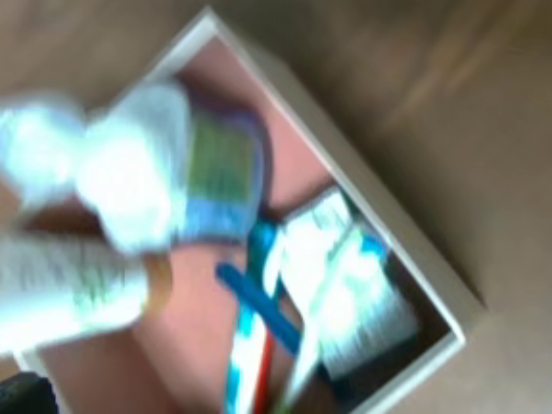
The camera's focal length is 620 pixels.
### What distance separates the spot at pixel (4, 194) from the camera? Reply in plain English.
Somewhere near 469 millimeters.

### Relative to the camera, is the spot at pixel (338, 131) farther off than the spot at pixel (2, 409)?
yes

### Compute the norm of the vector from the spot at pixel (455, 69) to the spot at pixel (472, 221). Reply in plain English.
roughly 85 millimeters

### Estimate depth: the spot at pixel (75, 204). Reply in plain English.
I'd estimate 357 millimeters.

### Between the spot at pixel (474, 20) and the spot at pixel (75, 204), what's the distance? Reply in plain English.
Just about 243 millimeters.

